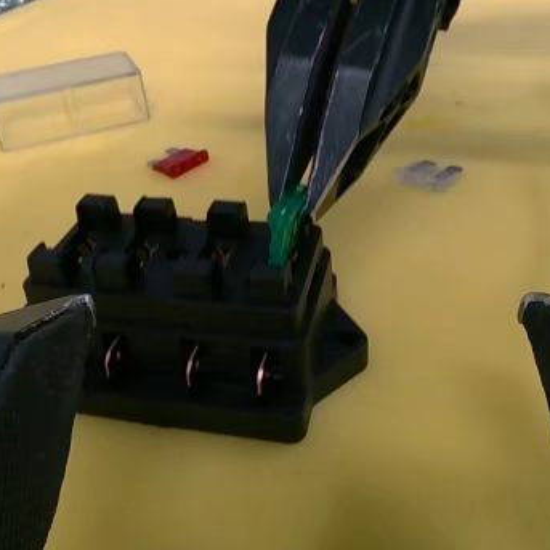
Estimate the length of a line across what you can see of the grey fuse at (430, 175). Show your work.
Actual size: about 2.0 cm
Edges: (397, 169), (456, 180)
Apparent size = sqrt((456 - 397)^2 + (180 - 169)^2) = 60 px
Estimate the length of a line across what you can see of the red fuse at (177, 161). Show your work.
Actual size: about 2.1 cm
Edges: (156, 171), (204, 149)
Apparent size = sqrt((204 - 156)^2 + (171 - 149)^2) = 53 px
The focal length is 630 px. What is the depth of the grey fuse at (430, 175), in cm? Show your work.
Depth = focal length * actual size / apparent size = 630 * 2.0 / 60 = 21.0 cm
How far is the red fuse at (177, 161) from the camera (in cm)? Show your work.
Depth = focal length * actual size / apparent size = 630 * 2.1 / 53 = 25.0 cm
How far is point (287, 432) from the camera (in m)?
0.126
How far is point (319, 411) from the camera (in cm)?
13.3
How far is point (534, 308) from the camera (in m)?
0.097
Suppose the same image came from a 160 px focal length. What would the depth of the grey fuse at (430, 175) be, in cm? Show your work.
Depth = focal length * actual size / apparent size = 160 * 2.0 / 60 = 5.3 cm
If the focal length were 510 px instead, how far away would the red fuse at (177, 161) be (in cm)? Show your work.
Depth = focal length * actual size / apparent size = 510 * 2.1 / 53 = 20.2 cm
